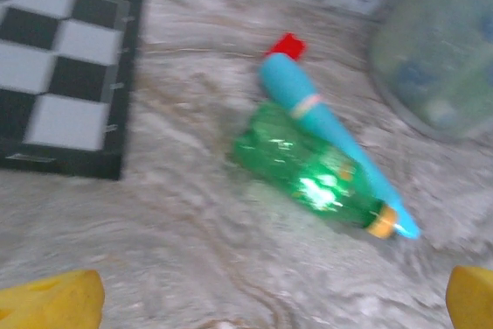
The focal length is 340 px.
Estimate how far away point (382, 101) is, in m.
0.472
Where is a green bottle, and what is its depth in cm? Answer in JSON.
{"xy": [294, 160], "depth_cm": 28.3}
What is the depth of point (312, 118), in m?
0.349
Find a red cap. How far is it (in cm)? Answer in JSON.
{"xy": [290, 45], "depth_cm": 41.3}
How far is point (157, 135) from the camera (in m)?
0.301
